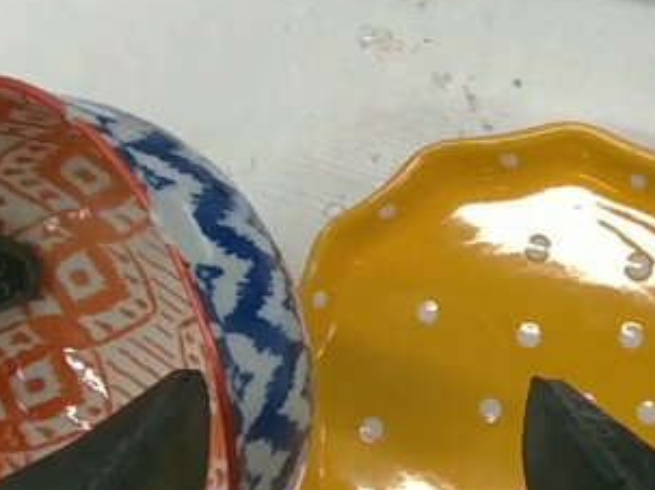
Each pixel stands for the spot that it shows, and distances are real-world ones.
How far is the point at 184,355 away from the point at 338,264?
137 mm

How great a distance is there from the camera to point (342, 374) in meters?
0.353

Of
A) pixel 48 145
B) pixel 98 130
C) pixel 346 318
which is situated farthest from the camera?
pixel 346 318

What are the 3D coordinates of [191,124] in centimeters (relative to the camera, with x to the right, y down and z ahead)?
(-6.2, -5.6, 44.2)

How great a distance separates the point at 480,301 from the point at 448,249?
0.023 meters

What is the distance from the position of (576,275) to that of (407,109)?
12.0 cm

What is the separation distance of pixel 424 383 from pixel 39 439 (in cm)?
15.6

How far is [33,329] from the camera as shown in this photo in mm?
231

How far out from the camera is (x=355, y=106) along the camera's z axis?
16.53 inches

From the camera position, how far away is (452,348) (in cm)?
34.2

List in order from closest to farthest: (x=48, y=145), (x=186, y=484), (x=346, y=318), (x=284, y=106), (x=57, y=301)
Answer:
1. (x=186, y=484)
2. (x=48, y=145)
3. (x=57, y=301)
4. (x=346, y=318)
5. (x=284, y=106)

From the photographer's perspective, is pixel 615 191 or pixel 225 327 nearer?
pixel 225 327

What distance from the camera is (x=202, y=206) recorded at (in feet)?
0.518

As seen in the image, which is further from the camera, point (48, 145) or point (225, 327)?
point (48, 145)

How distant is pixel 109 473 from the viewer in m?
0.099

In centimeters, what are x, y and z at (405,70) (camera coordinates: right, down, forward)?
(3.5, -7.7, 41.6)

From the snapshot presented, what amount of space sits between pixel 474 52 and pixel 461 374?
0.148 m

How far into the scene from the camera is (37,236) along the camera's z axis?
224 millimetres

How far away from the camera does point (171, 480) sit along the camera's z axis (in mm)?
122

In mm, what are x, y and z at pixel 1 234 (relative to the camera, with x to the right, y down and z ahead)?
(-74, -2, 220)

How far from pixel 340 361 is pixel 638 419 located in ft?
0.362

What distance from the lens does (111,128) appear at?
15.9cm

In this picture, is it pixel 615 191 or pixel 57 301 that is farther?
pixel 615 191
